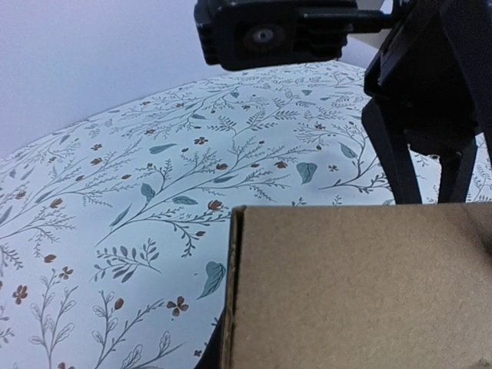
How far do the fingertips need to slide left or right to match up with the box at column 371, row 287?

Approximately 2.9 centimetres to the right.

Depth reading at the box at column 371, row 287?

Close to 5.2 centimetres.

